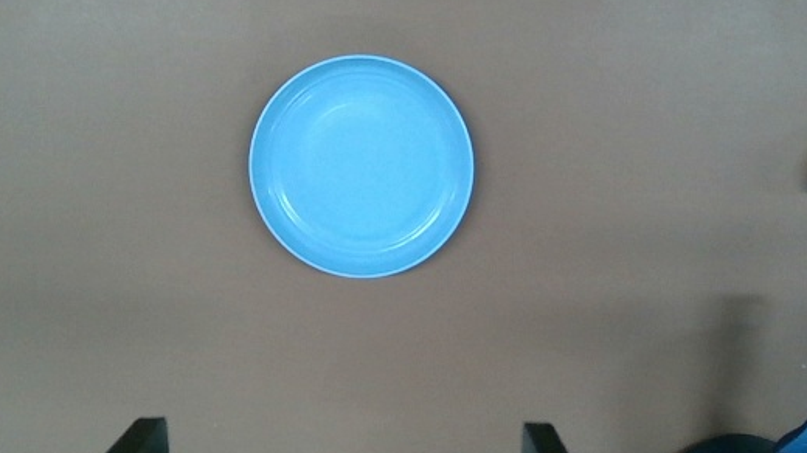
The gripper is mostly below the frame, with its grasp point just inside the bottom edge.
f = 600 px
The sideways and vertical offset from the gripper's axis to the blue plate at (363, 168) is 0.010 m to the left and 0.060 m up.
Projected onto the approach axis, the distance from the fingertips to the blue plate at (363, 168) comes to 0.395 m.
